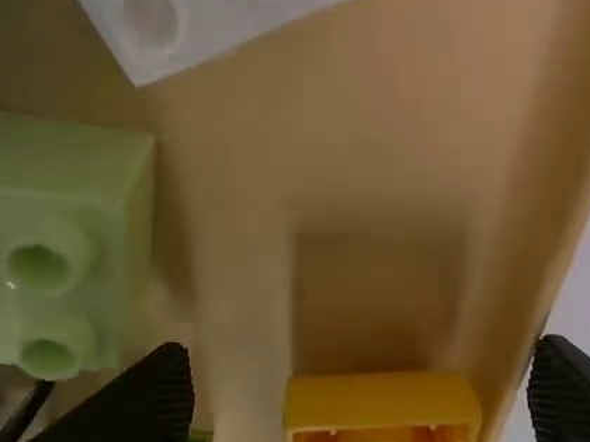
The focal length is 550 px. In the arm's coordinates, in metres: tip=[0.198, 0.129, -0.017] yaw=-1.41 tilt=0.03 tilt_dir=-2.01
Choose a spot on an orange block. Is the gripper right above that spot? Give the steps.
Orange block: pixel (379, 403)
Where the gripper would land: (363, 369)
Offset right in the picture ~ 0.002 m
Offset up in the picture ~ 0.001 m
Picture right, in the arm's axes = (cos(yaw), sin(yaw)) = (cos(-1.41), sin(-1.41)) = (0.160, -0.987)
Picture up, in the arm's axes = (-sin(yaw), cos(yaw)) = (0.987, 0.160)
Move = offset right * picture right + offset up * picture up = 0.002 * (0.160, -0.987) + 0.001 * (0.987, 0.160) = (0.001, -0.002) m
New position = tip + move = (0.198, 0.129) + (0.001, -0.002) = (0.199, 0.127) m
Distance to move = sqrt(0.001**2 + (-0.002)**2) = 0.002 m
Lined up (within 0.02 m)? 0.002 < 0.02, so yes
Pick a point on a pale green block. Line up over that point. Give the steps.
Pale green block: pixel (17, 237)
Where the gripper would land: (363, 369)
Offset right in the picture ~ -0.043 m
Offset up in the picture ~ 0.037 m
Picture right, in the arm's axes = (cos(yaw), sin(yaw)) = (cos(-1.41), sin(-1.41)) = (0.160, -0.987)
Picture up, in the arm's axes = (-sin(yaw), cos(yaw)) = (0.987, 0.160)
Move = offset right * picture right + offset up * picture up = -0.043 * (0.160, -0.987) + 0.037 * (0.987, 0.160) = (0.030, 0.048) m
New position = tip + move = (0.198, 0.129) + (0.030, 0.048) = (0.228, 0.177) m
Distance to move = sqrt(0.030**2 + 0.048**2) = 0.057 m
Lined up before the move (within 0.02 m)? 0.057 >= 0.02, so no
